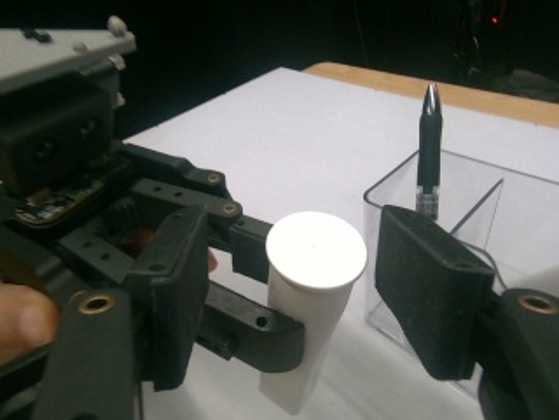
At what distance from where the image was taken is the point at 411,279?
0.081 metres

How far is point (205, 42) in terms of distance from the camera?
1.091m

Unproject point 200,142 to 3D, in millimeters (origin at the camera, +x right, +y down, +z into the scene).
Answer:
(-103, -86, 483)

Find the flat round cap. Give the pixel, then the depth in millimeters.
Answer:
(315, 245), 103 millimeters

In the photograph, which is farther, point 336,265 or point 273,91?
point 273,91

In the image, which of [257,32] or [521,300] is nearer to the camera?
[521,300]

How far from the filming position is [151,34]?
960 mm

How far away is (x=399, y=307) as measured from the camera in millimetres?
88

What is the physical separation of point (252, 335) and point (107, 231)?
0.278ft

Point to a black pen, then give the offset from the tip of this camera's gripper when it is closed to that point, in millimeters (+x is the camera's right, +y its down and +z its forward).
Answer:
(428, 147), offset (78, -39, 95)

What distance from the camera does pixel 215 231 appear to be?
15.3 centimetres

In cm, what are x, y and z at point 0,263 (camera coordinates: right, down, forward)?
(-10.2, 1.9, 13.1)

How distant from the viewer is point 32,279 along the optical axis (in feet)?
0.391

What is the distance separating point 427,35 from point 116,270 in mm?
1642

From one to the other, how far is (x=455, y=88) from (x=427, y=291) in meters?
0.554

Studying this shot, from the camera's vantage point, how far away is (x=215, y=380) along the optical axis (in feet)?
0.761

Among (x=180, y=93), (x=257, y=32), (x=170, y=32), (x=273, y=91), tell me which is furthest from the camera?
(x=257, y=32)

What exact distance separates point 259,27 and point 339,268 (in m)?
1.269

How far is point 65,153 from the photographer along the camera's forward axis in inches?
5.55
